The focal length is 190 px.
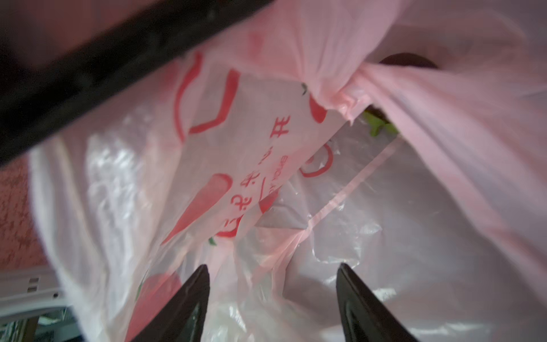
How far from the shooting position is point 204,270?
9.0 centimetres

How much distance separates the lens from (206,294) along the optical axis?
93 mm

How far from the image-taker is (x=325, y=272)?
0.704ft

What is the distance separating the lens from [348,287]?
7.8 cm

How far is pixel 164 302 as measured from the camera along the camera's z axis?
135 millimetres

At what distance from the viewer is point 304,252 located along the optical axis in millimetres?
230

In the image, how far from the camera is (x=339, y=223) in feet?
0.726
